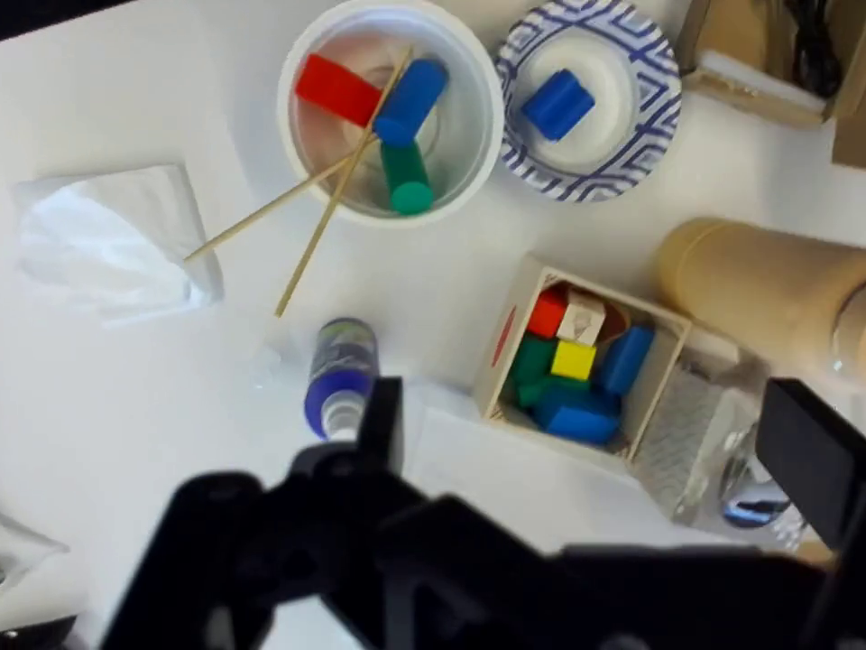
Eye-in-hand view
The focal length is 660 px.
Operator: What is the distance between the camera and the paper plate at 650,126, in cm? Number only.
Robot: 52.0
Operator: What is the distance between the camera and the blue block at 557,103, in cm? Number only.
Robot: 49.9
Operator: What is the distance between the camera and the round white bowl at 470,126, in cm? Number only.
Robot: 49.0
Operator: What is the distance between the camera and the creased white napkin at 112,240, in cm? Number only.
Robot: 48.4
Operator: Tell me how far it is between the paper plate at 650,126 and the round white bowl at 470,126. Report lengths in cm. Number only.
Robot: 14.5
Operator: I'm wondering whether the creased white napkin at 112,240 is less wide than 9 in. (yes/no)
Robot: Yes
